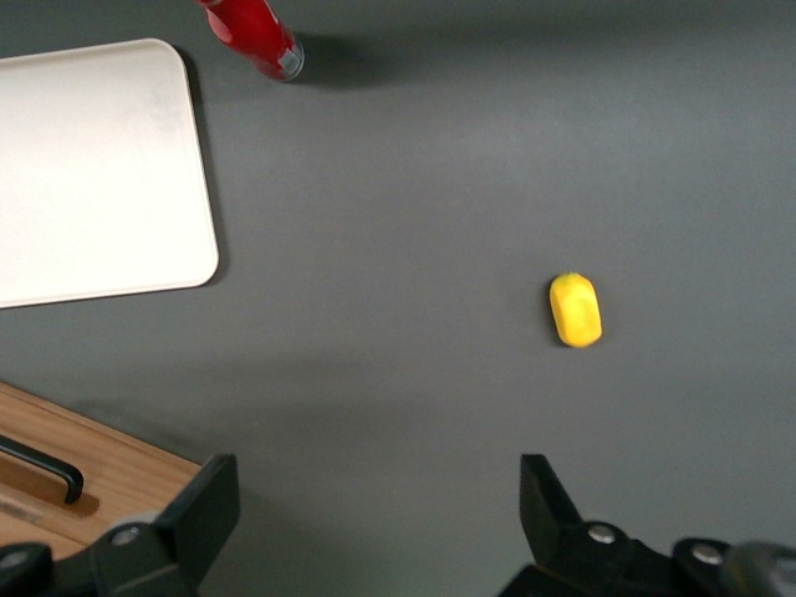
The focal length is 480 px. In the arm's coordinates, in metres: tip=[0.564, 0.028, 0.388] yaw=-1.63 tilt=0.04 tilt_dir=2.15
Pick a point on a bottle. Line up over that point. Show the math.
Bottle: at (246, 25)
Going straight down, the gripper lands at: (409, 293)
Offset right in the picture ≈ -0.123 m
Offset up in the picture ≈ 0.238 m
Picture right, in the arm's axes = (cos(yaw), sin(yaw)) = (cos(-1.63), sin(-1.63)) = (-0.059, -0.998)
Picture up, in the arm's axes = (-sin(yaw), cos(yaw)) = (0.998, -0.059)
Move = offset right * picture right + offset up * picture up = -0.123 * (-0.059, -0.998) + 0.238 * (0.998, -0.059) = (0.245, 0.109) m
Target = tip + move = (0.564, 0.028) + (0.245, 0.109) = (0.809, 0.137) m
Length of the move = sqrt(0.245^2 + 0.109^2) = 0.268 m
Already lined up (within 0.02 m)? 0.268 >= 0.02, so no
